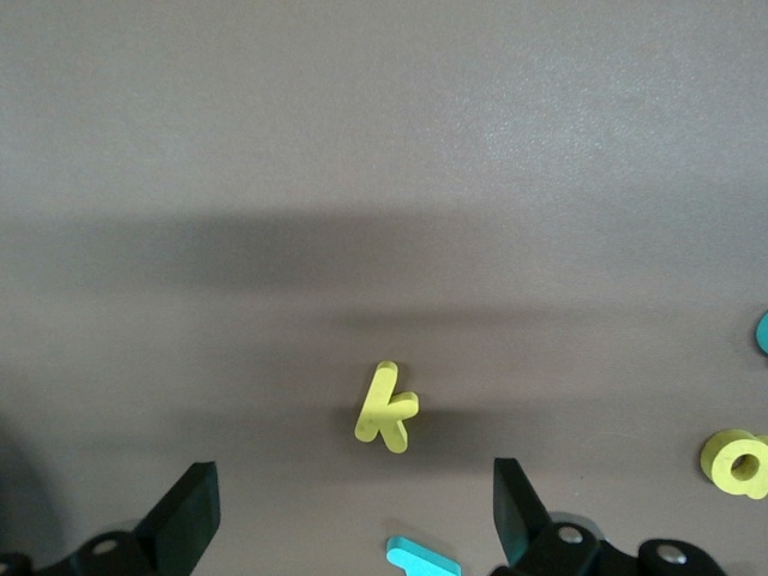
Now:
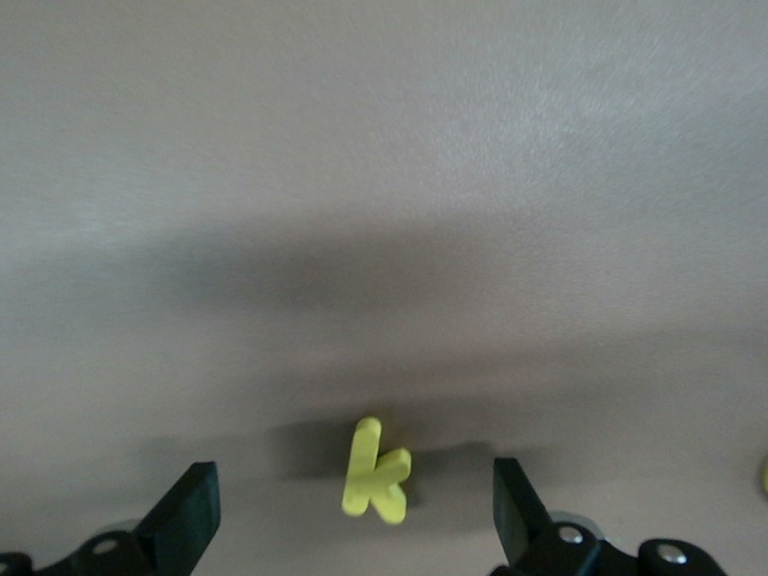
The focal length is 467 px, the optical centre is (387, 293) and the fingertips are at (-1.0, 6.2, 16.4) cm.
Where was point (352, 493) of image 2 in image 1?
[364, 423]
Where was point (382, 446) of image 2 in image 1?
[397, 387]
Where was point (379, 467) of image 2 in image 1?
[392, 403]
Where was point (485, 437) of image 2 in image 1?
[480, 391]
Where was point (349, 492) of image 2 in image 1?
[362, 422]
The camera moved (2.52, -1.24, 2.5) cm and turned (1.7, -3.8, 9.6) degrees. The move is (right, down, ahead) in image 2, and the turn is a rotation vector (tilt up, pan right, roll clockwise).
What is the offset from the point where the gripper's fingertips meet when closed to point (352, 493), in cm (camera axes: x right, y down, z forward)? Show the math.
Same point in image 1: (364, 423)
Lens distortion: small
Without the rotation = (364, 423) rotated by (-1.7, 3.8, -9.6) degrees = (418, 438)
Disparity in x = 418 - 352 = 66 px
Pixels from centre = 418 - 387 = 31 px
Depth = (focal length * move right - pixels from centre * move ahead) / disparity = (467 * 2.52 - 31 * 2.5) / 66 = (1176.84 - 77.5) / 66 = 1099.34 / 66 = 16.7 cm
Right of the camera = (x - centre x) * depth / focal length = (352 - 387) * 16.7 / 467 = -1.3 cm
Down from the camera = (y - centre y) * depth / focal length = (493 - 293) * 16.7 / 467 = 7.2 cm
Offset = (right, down, depth) - fingertips = (-1.3, 7.2, 16.7) - (-1.0, 6.2, 16.4) = (-0.3, 1.0, 0.3) cm
Is that point where the fingertips would close? maybe
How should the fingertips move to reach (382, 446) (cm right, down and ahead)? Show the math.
Same point in image 1: (397, 387)
Lens distortion: small
Without the rotation = (397, 387) rotated by (-1.7, 3.8, -9.6) degrees = (445, 396)
Disparity in x = 445 - 382 = 63 px
Pixels from centre = 445 - 387 = 58 px
Depth = (focal length * move right - pixels from centre * move ahead) / disparity = (467 * 2.52 - 58 * 2.5) / 63 = (1176.84 - 145) / 63 = 1031.84 / 63 = 16.4 cm
Right of the camera = (x - centre x) * depth / focal length = (382 - 387) * 16.4 / 467 = -0.2 cm
Down from the camera = (y - centre y) * depth / focal length = (446 - 293) * 16.4 / 467 = 5.4 cm
Offset = (right, down, depth) - fingertips = (-0.2, 5.4, 16.4) - (-1.0, 6.2, 16.4) = (0.8, -0.8, 0.0) cm
Is that point where the fingertips would close? yes
